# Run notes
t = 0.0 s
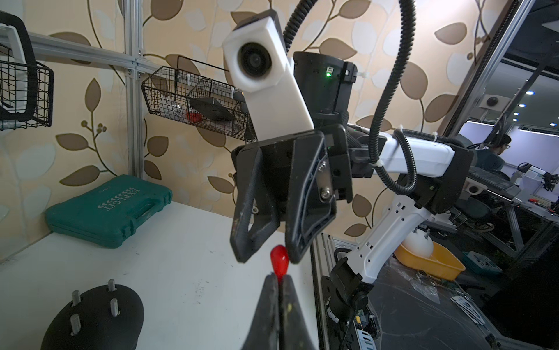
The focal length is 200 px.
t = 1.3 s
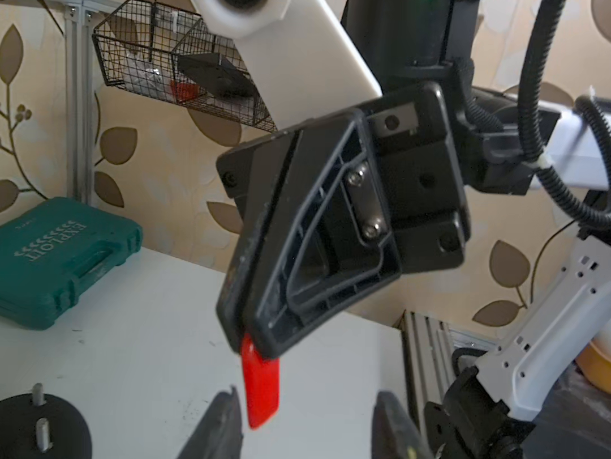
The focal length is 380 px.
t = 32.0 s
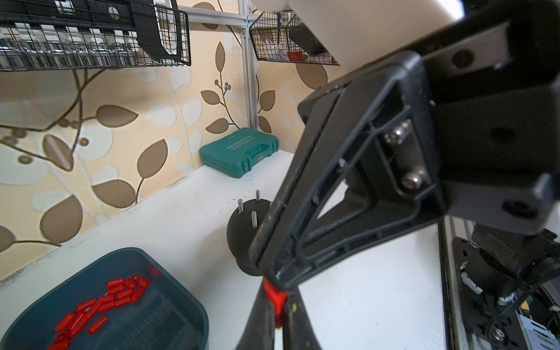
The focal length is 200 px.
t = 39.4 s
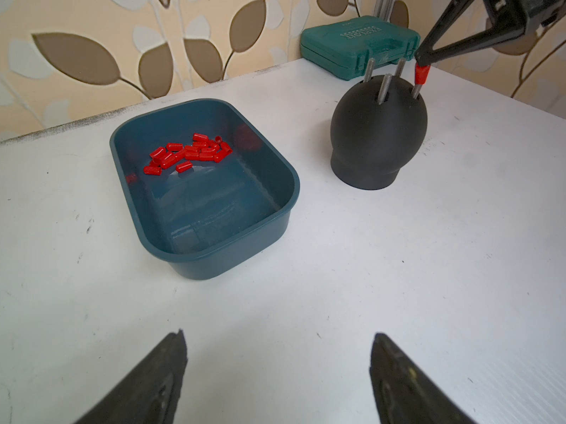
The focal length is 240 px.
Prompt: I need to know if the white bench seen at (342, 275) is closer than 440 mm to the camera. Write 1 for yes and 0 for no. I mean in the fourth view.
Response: 1

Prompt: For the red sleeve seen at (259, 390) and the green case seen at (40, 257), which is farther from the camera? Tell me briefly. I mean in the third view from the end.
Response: The green case, by depth.

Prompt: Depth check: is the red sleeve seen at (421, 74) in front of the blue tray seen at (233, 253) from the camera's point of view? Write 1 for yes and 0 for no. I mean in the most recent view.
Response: 0

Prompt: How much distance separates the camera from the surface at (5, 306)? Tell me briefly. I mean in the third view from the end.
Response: Maybe 539 mm.

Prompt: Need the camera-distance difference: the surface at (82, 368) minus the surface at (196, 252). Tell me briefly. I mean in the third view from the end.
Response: My estimate is -320 mm.

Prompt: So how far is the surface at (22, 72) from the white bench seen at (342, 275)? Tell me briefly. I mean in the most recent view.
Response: Estimated: 572 mm.

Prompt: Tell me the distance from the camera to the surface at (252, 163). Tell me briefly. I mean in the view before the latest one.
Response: The depth is 667 mm.

